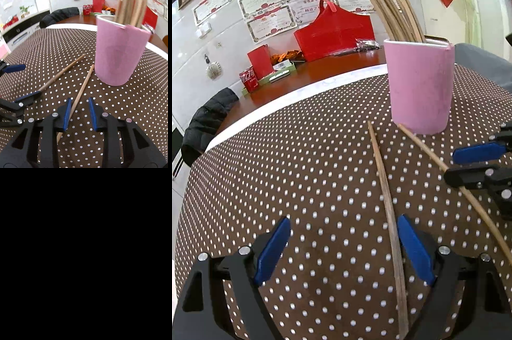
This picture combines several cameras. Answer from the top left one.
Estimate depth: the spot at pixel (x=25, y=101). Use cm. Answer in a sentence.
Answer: Seen from the camera, the spot at pixel (x=25, y=101) lies at a depth of 10.1 cm.
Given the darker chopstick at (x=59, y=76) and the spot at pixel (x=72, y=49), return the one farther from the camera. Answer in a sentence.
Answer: Comparing the darker chopstick at (x=59, y=76) with the spot at pixel (x=72, y=49), the object at greater depth is the spot at pixel (x=72, y=49).
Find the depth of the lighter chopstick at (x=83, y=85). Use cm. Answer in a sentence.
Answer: The lighter chopstick at (x=83, y=85) appears at a camera distance of 14.5 cm.
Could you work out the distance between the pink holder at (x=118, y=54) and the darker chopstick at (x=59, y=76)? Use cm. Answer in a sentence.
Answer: The straight-line distance between the pink holder at (x=118, y=54) and the darker chopstick at (x=59, y=76) is 12.2 cm.
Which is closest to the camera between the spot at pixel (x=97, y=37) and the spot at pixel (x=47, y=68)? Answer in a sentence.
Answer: The spot at pixel (x=97, y=37) and the spot at pixel (x=47, y=68) differ in depth, and the closer of them is the spot at pixel (x=97, y=37).
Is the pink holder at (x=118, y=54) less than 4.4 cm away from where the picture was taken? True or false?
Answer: False.
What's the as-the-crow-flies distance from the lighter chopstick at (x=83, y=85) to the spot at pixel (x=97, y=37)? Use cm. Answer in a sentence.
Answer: The lighter chopstick at (x=83, y=85) and the spot at pixel (x=97, y=37) are 8.5 cm apart.
